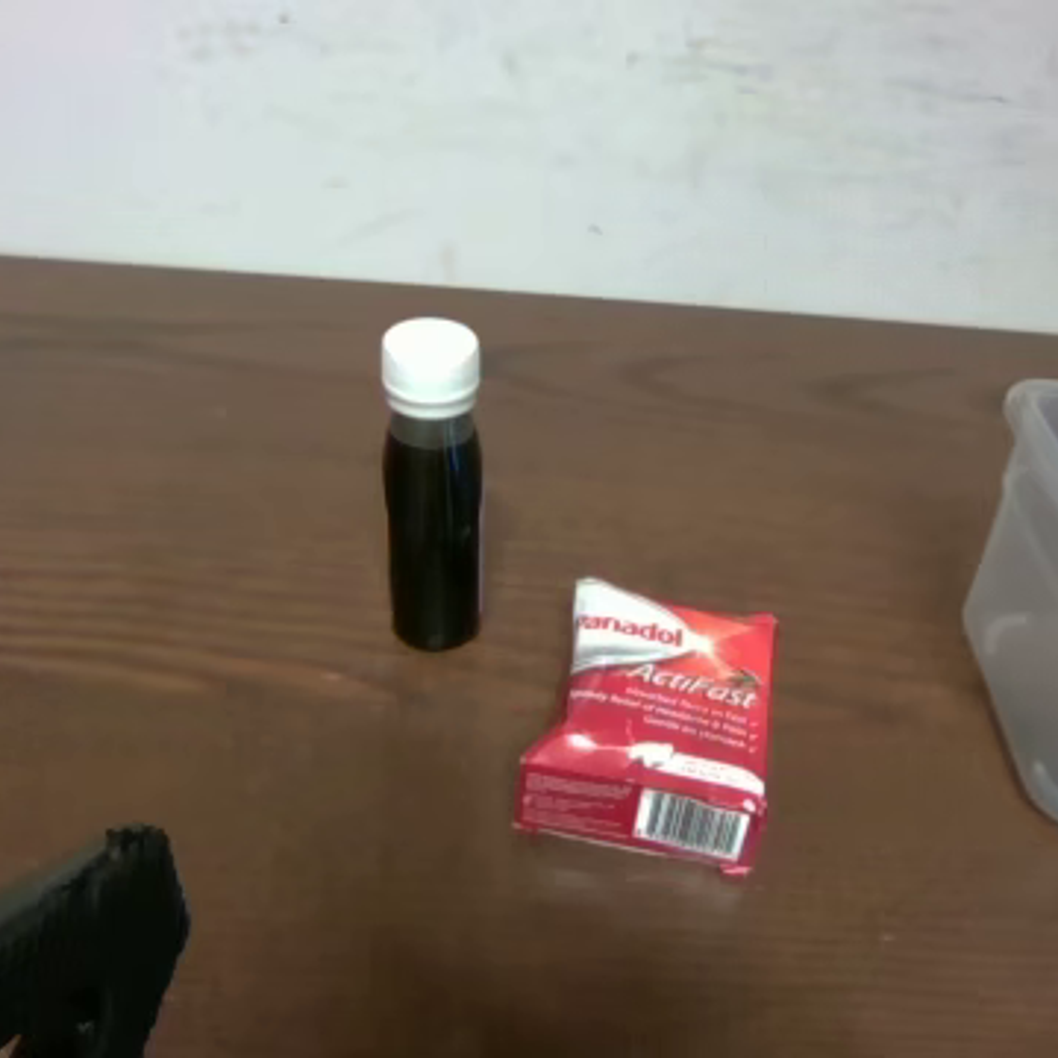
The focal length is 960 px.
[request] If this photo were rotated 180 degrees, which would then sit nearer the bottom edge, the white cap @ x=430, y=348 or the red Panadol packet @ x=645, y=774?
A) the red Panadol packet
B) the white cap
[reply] B) the white cap
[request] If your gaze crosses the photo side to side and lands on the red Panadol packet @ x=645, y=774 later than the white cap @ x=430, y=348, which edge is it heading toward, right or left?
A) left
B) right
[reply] B) right
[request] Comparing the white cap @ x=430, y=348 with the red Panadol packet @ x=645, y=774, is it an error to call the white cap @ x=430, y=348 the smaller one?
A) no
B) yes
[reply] A) no
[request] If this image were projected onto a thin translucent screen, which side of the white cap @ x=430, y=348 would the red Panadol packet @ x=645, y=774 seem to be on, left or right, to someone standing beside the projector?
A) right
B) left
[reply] A) right
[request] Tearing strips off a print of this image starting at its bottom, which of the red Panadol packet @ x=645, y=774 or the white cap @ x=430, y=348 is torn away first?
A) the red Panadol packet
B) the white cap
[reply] A) the red Panadol packet
